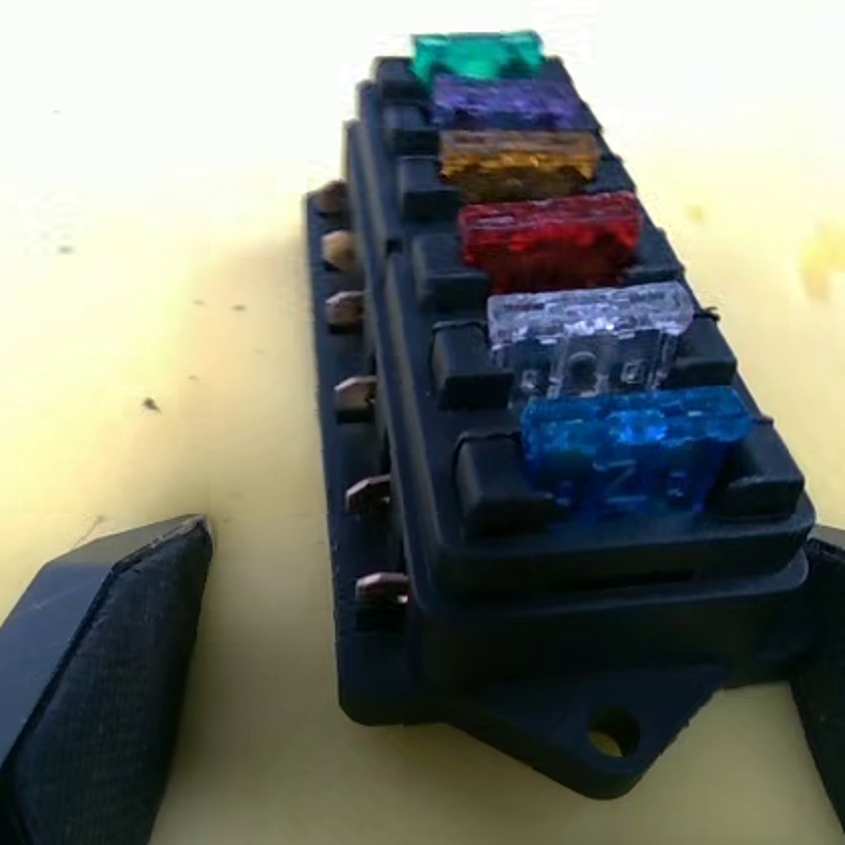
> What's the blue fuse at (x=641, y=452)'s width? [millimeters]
Close to 11 millimeters.
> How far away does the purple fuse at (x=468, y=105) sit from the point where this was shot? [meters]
0.108 meters, roughly.
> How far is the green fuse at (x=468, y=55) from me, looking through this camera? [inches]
Roughly 4.6 inches.
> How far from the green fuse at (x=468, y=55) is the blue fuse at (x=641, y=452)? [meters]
Best guess: 0.077 meters.
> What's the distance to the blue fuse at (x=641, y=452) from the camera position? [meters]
It's roughly 0.072 meters from the lens.
